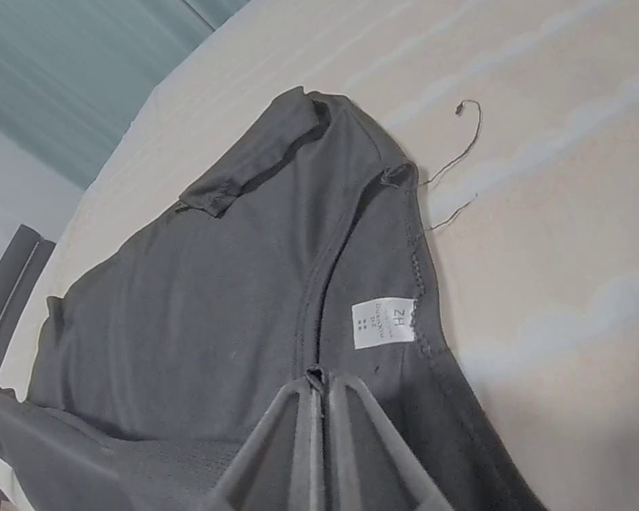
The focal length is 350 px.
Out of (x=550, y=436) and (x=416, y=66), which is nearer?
(x=550, y=436)

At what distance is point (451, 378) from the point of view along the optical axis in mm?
118

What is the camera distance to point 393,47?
251mm

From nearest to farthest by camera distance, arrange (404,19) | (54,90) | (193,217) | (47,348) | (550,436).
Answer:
(550,436), (404,19), (193,217), (47,348), (54,90)

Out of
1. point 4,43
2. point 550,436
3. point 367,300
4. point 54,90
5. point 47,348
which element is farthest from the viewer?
point 54,90

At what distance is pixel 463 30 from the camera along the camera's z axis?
20.7 cm

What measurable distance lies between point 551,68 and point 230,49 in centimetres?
75.0

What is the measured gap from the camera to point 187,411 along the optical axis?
7.78 inches

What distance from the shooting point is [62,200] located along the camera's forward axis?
6.928ft

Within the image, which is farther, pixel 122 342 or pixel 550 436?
pixel 122 342

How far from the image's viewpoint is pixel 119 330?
1.001 ft

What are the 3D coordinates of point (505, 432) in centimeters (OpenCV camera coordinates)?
(6.0, 5.9, 10.4)

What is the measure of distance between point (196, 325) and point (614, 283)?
0.23m

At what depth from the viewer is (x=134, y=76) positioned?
5.224 ft

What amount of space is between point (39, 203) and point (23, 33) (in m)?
1.09

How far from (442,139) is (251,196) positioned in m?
0.15

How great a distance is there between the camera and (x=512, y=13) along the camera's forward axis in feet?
0.60

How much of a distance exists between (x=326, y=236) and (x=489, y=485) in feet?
0.45

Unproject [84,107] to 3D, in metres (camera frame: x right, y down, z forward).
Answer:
(-1.425, -0.845, 1.744)

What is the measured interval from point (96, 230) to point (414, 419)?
27.02 inches

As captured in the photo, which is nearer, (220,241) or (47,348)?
(220,241)

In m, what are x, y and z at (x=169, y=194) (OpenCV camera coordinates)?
(-0.191, -0.073, 0.421)

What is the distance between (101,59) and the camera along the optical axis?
1.49m
